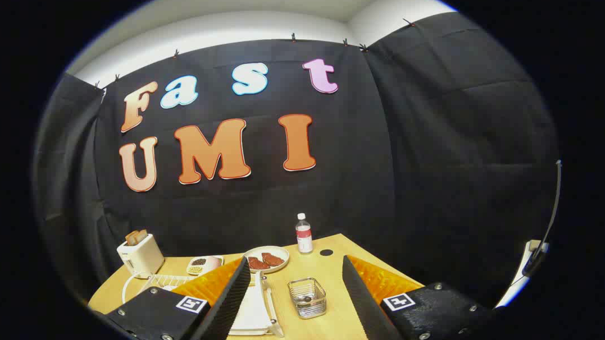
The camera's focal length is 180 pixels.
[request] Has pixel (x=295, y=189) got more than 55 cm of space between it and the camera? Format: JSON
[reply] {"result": true}
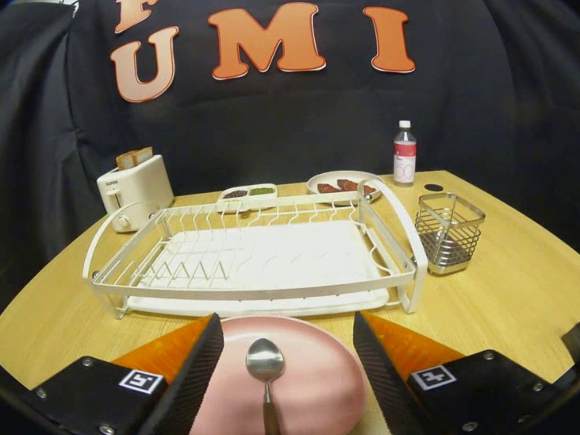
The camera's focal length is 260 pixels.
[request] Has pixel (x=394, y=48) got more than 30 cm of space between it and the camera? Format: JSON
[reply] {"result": true}
